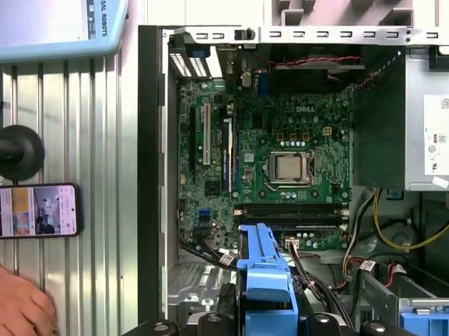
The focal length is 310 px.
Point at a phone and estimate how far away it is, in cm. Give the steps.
Location: (35, 211)
Edges: (35, 184), (38, 237)
Apparent span = √((38 − 35)² + (237 − 184)²) = 53 px
True span ≈ 7.8 cm
Depth = focal length × true span ÷ apparent span = 310 × 7.8 ÷ 53 = 45.6 cm
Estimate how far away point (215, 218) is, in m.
0.438
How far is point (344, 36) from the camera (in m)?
0.284
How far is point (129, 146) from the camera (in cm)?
45.6
